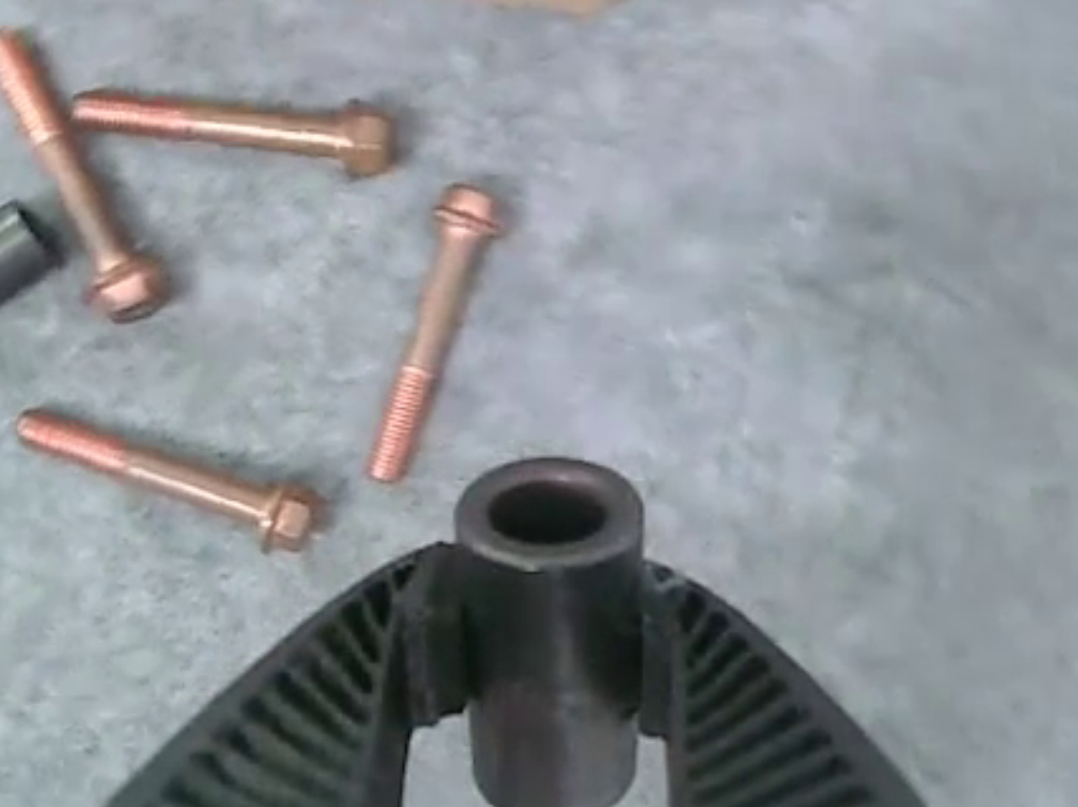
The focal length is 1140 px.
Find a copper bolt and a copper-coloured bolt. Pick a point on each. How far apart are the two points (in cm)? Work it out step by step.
Copper bolt: pixel (469, 221), depth ≈ 27.6 cm
Copper-coloured bolt: pixel (132, 287), depth ≈ 26.6 cm
Offset in the image plane ≈ 7.9 cm
Depth offset = 27.6 − 26.6 = 1.0 cm
Straight-line distance = √(offset in the image plane² + depth offset²) = √(7.9² + 1.0²) = 8.0 cm
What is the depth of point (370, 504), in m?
0.287
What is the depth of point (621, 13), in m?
0.291
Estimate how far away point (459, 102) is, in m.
0.288
